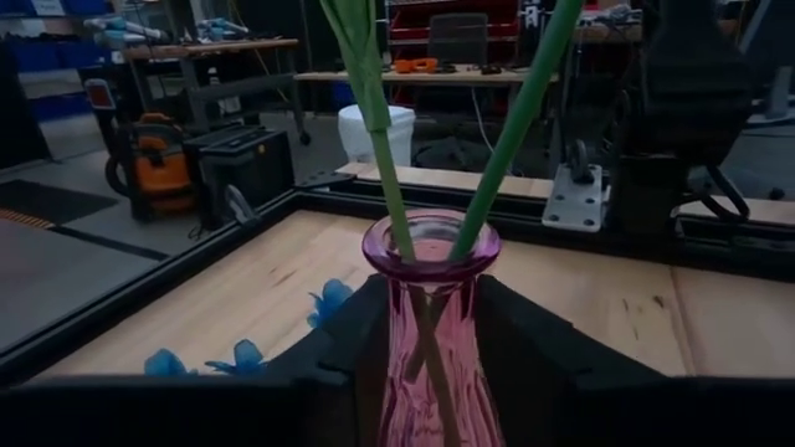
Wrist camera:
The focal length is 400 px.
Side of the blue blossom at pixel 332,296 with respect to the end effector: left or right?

left

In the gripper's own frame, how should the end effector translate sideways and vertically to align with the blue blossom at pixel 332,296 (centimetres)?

left 4.2, down 4.0

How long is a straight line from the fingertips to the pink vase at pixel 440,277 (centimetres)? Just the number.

2.1

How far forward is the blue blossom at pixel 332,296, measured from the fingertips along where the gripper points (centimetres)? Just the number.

7.0

